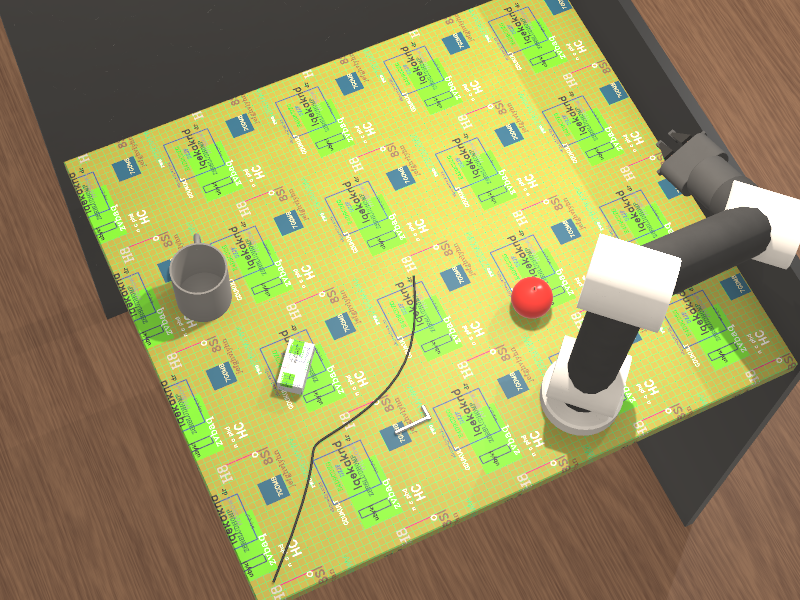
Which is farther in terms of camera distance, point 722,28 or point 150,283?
point 722,28

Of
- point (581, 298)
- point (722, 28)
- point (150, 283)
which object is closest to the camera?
point (581, 298)

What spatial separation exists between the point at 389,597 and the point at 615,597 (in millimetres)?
485

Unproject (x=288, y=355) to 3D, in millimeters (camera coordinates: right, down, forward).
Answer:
(-178, 89, 2373)

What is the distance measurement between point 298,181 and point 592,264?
806 mm

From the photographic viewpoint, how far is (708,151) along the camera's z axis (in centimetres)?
221.0

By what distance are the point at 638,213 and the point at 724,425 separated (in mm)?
522

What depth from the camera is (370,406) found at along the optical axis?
2371 mm

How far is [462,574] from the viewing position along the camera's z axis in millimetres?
3193

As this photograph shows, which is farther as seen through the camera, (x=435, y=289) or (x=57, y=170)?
(x=57, y=170)

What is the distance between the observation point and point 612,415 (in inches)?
89.88

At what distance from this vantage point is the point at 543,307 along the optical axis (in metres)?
2.405

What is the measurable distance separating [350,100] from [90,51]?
0.455 m

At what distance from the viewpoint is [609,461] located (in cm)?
331.3

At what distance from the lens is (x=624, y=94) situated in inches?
103.99

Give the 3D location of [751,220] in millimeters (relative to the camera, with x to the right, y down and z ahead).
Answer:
(487, -110, 2054)

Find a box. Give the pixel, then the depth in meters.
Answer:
[295, 366], 2.366 meters

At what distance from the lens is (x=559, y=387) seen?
227.3cm
